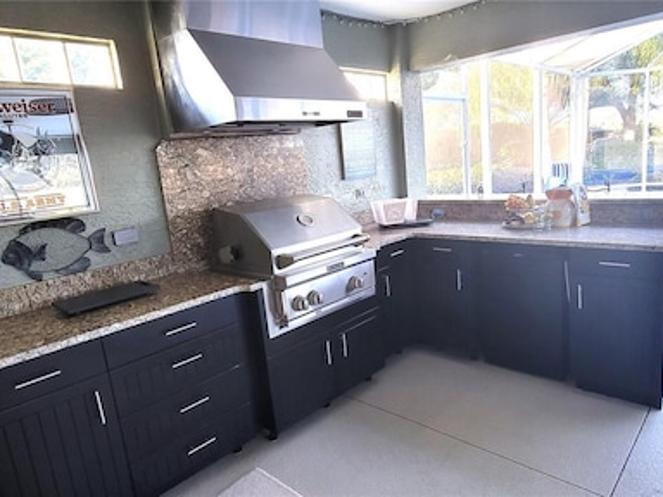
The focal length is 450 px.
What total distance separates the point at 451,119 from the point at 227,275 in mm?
3323

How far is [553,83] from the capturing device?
6960mm

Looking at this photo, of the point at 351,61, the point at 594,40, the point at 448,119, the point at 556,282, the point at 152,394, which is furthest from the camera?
the point at 594,40

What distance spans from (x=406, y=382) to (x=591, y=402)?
3.45 ft

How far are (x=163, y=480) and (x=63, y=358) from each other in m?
0.75

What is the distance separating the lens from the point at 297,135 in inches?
124

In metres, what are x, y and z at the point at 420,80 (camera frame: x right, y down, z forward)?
(0.80, -1.49, 3.98)

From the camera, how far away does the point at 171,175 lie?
2.55 metres

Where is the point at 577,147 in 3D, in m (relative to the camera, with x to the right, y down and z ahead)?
(4.22, -1.73, 7.57)

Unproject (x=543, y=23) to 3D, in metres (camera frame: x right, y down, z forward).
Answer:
(1.42, -1.51, 2.98)

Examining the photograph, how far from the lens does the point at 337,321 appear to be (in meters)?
2.60

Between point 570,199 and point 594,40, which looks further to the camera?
point 594,40

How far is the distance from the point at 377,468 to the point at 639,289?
1.61 meters

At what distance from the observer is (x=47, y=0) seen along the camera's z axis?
211cm

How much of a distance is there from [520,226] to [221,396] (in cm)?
211

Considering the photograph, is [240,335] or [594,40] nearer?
[240,335]

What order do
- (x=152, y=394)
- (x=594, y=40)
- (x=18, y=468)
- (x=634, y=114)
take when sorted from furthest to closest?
(x=634, y=114) > (x=594, y=40) > (x=152, y=394) > (x=18, y=468)

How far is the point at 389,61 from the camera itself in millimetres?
3799

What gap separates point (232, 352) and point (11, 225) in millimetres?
1133

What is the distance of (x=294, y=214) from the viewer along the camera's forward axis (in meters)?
2.59

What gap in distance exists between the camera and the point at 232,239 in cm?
252

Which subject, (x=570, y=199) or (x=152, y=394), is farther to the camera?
(x=570, y=199)

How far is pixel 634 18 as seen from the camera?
2664 mm
